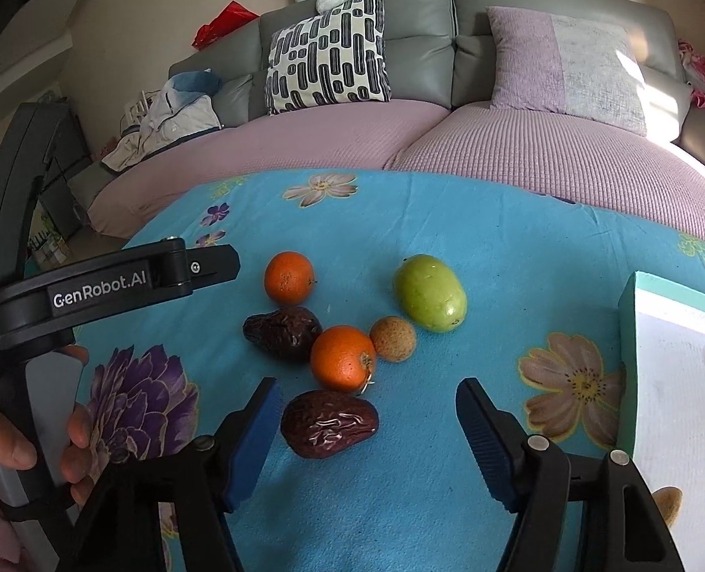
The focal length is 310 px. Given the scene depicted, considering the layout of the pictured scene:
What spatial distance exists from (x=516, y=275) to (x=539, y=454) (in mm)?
158

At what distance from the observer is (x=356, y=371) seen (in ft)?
0.475

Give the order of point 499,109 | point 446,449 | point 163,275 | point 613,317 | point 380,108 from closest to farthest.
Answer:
point 163,275 < point 446,449 < point 613,317 < point 499,109 < point 380,108

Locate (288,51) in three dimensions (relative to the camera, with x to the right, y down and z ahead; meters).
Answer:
(-0.200, -0.704, 0.700)

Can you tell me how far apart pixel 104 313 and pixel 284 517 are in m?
0.118

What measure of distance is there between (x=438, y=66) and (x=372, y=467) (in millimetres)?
956

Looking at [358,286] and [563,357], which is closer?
[563,357]

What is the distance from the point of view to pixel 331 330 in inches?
6.15

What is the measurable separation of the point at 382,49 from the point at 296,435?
3.056ft

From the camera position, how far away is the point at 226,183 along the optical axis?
1.393ft

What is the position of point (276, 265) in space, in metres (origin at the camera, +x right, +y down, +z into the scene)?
(-0.052, -0.015, 0.205)

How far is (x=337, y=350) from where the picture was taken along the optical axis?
0.147 metres

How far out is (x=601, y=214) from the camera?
219 mm

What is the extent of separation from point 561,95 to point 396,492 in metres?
0.719

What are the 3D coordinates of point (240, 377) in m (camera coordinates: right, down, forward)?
(-0.072, 0.057, 0.179)

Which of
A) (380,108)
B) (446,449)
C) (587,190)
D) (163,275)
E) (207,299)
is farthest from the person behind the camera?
(380,108)

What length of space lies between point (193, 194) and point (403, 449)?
1.554ft

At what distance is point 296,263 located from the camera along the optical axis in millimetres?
206

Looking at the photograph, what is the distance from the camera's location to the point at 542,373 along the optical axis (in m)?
0.139

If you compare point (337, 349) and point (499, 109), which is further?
point (499, 109)

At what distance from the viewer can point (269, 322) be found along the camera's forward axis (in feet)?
0.585

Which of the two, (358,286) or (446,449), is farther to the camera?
(358,286)

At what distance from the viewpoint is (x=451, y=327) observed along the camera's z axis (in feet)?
0.542
